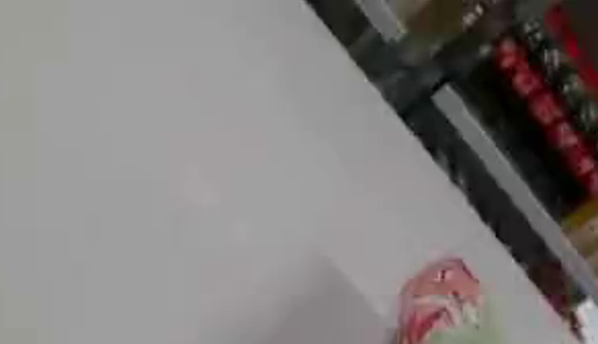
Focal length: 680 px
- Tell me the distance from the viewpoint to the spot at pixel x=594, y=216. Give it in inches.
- 53.3 inches
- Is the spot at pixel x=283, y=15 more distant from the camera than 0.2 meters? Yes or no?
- yes
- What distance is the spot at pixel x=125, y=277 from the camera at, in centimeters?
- 18.3 centimeters
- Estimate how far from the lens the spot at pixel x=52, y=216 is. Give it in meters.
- 0.175 meters
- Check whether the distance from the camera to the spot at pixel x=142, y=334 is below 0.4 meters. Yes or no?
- yes
